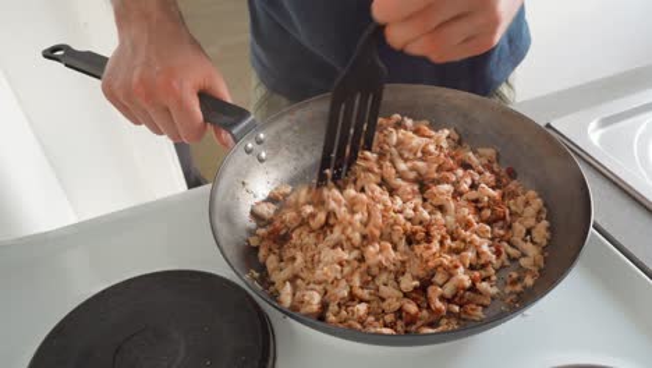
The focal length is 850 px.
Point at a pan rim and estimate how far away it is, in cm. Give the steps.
Location: (410, 338)
Edge pixels: (223, 254), (591, 229)
Size in pixels = √((591 − 223)² + (254 − 229)²) = 369 px
Physical size ≈ 25.5 cm
Depth = focal length × physical size / size in pixels = 850 × 25.5 / 369 = 58.7 cm
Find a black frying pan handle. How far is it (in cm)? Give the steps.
Location: (206, 103)
Edge pixels: (48, 48), (254, 126)
Size in pixels = √((254 − 48)² + (126 − 48)²) = 220 px
Physical size ≈ 18.6 cm
Depth = focal length × physical size / size in pixels = 850 × 18.6 / 220 = 71.9 cm
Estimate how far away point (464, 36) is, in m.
0.661
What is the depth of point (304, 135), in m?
0.769
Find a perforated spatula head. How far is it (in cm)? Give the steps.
Location: (354, 109)
Edge pixels: (325, 183), (378, 25)
Size in pixels = √((378 − 325)² + (183 − 25)²) = 167 px
Physical size ≈ 13.9 cm
Depth = focal length × physical size / size in pixels = 850 × 13.9 / 167 = 70.7 cm
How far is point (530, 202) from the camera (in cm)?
70.3
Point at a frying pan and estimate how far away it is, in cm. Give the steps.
Location: (303, 154)
Edge pixels: (43, 53), (591, 208)
Size in pixels = √((591 − 43)² + (208 − 53)²) = 569 px
Physical size ≈ 49.1 cm
Depth = focal length × physical size / size in pixels = 850 × 49.1 / 569 = 73.3 cm
